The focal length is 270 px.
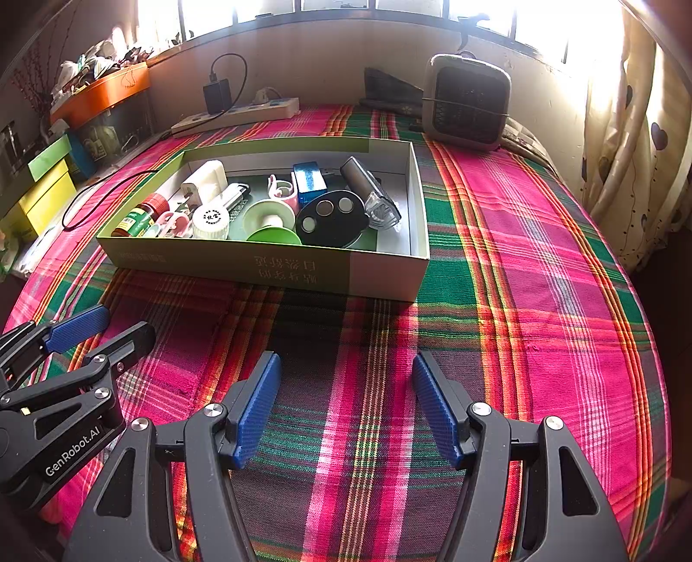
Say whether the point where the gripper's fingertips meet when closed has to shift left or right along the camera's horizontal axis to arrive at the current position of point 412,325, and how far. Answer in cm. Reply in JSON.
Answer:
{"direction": "right", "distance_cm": 3.5}

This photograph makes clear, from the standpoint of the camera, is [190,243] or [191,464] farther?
[190,243]

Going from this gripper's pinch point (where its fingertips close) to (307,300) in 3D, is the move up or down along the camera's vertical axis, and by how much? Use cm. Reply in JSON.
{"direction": "up", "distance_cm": 3.1}

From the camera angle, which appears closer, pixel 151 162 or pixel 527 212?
pixel 527 212

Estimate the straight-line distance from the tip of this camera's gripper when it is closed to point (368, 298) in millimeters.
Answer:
38

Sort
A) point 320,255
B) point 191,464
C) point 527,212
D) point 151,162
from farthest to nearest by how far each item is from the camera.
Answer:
point 151,162 → point 527,212 → point 320,255 → point 191,464

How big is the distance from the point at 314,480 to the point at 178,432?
59mm

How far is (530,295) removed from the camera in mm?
147

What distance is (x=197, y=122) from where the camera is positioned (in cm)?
36.8

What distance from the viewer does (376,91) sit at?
0.40 m

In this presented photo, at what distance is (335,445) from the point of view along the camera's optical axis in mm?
101

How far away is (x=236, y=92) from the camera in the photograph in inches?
16.29

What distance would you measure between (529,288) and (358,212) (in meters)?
0.13

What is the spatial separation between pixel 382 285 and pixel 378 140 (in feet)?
0.48

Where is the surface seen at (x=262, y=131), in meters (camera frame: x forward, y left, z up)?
(0.337, 0.123, 0.240)

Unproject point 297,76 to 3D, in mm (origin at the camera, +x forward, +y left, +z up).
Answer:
(393, 92, 421)

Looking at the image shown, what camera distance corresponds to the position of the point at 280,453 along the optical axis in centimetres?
9.7

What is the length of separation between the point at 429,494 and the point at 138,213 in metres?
0.26

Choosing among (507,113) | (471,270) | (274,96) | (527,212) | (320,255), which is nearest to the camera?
(320,255)

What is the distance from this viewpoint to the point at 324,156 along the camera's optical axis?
0.22 m

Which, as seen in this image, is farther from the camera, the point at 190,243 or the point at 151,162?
the point at 151,162

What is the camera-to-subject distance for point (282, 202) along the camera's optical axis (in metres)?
0.15

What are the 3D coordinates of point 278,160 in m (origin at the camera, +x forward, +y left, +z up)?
(0.229, 0.063, 0.125)

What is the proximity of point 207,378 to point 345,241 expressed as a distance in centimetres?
10.9

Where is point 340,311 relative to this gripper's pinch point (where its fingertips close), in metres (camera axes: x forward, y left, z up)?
(0.013, 0.003, 0.025)

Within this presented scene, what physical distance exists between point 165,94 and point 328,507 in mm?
768

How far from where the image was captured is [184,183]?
175 millimetres
